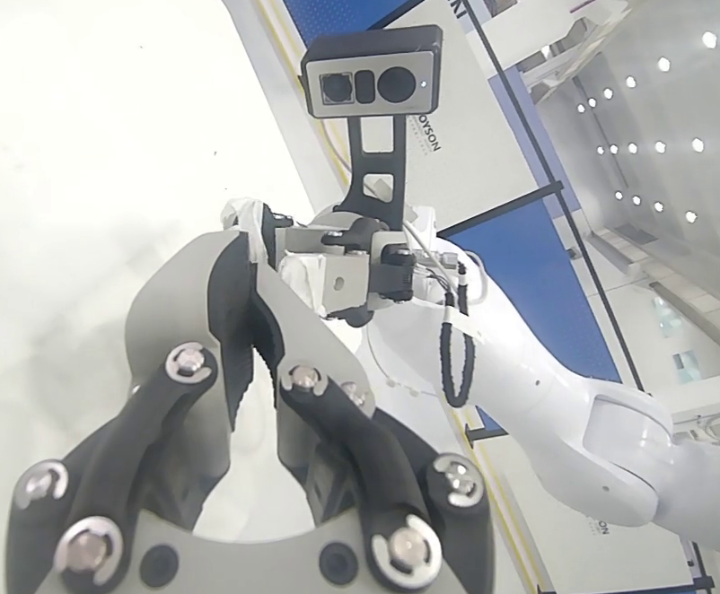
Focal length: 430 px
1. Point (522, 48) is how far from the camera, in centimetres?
Roughly 503 centimetres.
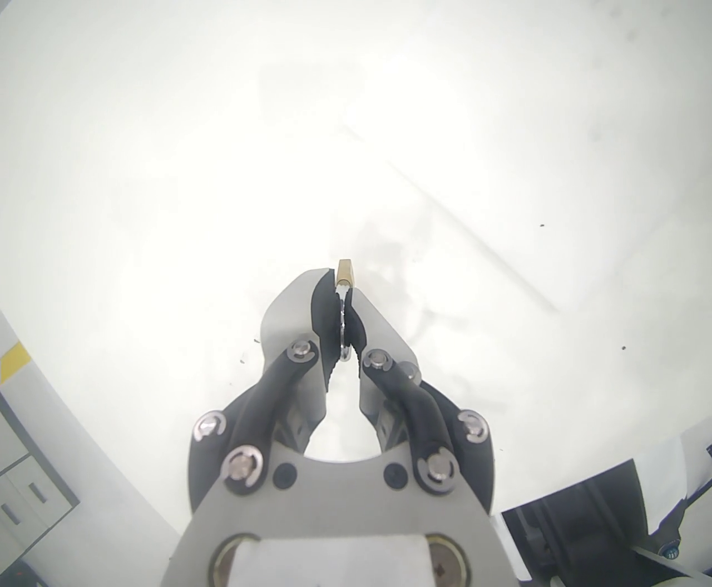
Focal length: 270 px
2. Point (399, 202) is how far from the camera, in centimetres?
Roughly 18 centimetres.
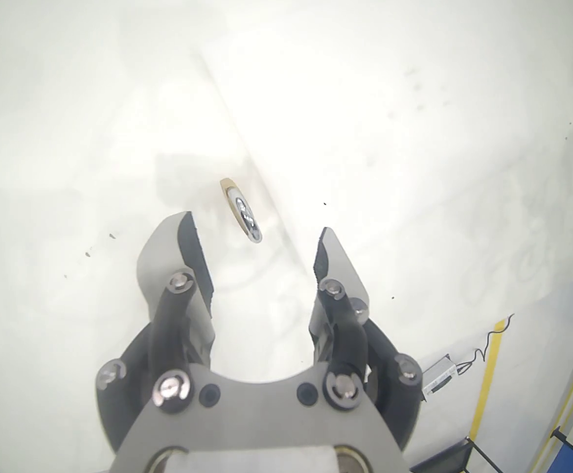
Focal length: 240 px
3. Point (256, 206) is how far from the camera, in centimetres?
Roughly 19 centimetres.
